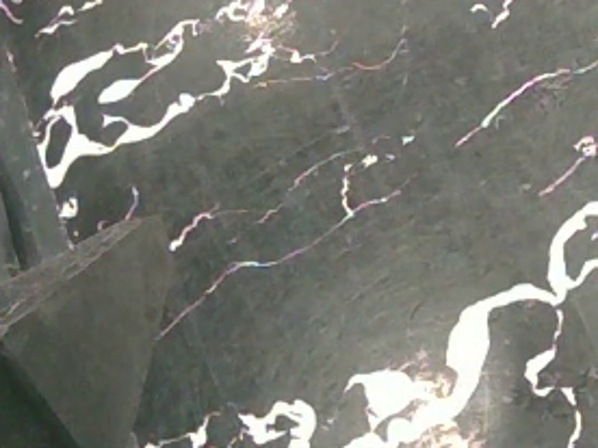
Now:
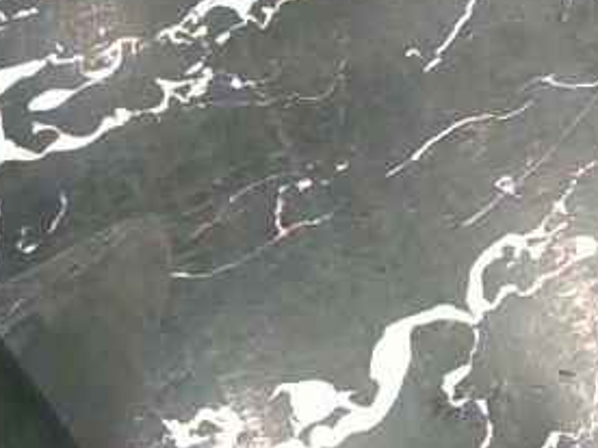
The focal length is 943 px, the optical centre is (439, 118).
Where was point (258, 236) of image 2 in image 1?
[326, 219]
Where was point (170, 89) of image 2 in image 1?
[231, 70]
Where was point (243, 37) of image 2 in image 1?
[301, 8]
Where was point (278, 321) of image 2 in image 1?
[349, 308]
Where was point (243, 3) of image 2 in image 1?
out of view
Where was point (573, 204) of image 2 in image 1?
out of view
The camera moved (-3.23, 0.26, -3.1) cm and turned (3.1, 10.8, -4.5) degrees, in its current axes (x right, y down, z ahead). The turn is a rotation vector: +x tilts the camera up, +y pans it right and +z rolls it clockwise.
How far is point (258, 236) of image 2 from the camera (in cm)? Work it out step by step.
In image 1: (326, 219)
Lens distortion: small
Without the rotation = (326, 219) rotated by (-3.1, -10.8, 4.5) degrees = (128, 260)
Parallax in x = 128 - 258 = -130 px
Pixels from centre = 128 - 439 = -311 px
Depth = (focal length * move right - pixels from centre * move ahead) / parallax = (943 * (-3.23) - (-311) * (-3.1)) / (-130) = (-3045.89 - 964.1) / (-130) = -4009.99 / (-130) = 30.8 cm
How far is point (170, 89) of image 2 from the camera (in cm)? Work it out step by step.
In image 1: (231, 70)
Lens distortion: small
Without the rotation = (231, 70) rotated by (-3.1, -10.8, 4.5) degrees = (38, 95)
Parallax in x = 38 - 170 = -132 px
Pixels from centre = 38 - 439 = -401 px
Depth = (focal length * move right - pixels from centre * move ahead) / parallax = (943 * (-3.23) - (-401) * (-3.1)) / (-132) = (-3045.89 - 1243.1) / (-132) = -4288.99 / (-132) = 32.5 cm
